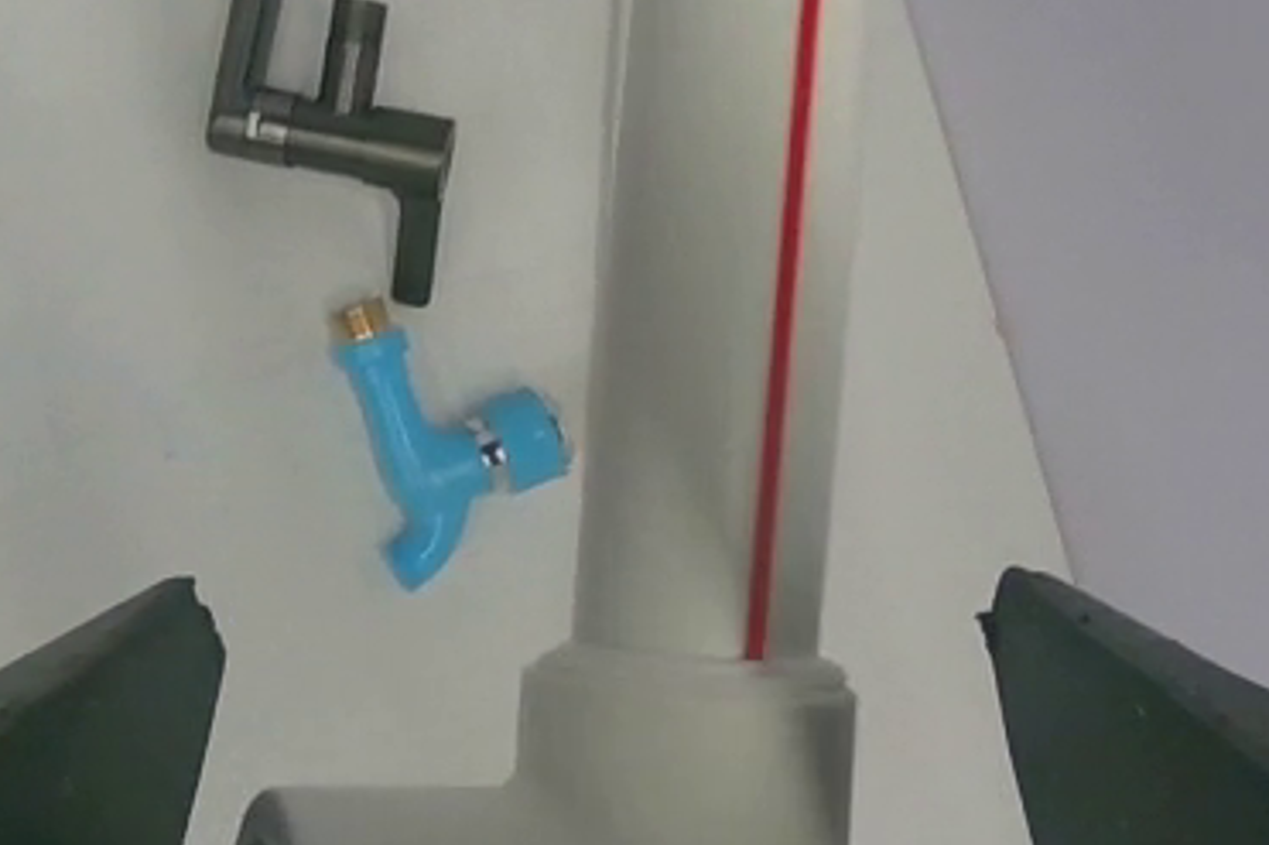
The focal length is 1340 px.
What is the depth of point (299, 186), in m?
0.506
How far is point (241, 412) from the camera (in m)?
0.495
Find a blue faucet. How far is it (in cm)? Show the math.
Location: (511, 443)
Endpoints: (373, 450), (549, 407)
Apparent span = √((549 - 373)² + (450 - 407)²) = 181 px
True span ≈ 7.0 cm
Depth = focal length · true span / apparent span = 1340 · 7.0 / 181 = 51.8 cm
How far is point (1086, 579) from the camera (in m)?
0.699
